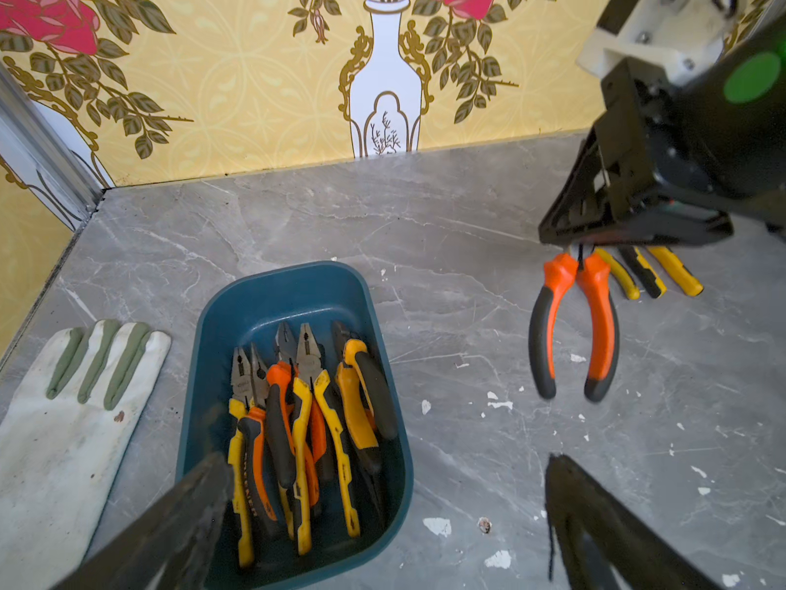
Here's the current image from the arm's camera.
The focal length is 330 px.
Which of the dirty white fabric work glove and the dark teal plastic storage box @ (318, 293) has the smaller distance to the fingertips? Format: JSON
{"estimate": "dark teal plastic storage box"}
